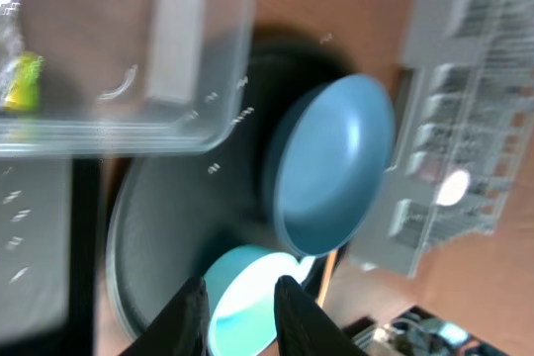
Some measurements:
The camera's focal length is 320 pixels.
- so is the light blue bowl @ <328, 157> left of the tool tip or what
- nope
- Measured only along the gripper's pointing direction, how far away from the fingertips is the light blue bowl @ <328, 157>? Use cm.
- 30.3 centimetres
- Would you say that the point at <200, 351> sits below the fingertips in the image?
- yep
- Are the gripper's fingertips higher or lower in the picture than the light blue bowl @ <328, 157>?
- lower
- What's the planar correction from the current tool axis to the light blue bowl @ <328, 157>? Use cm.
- right: 10.9 centimetres, down: 8.2 centimetres
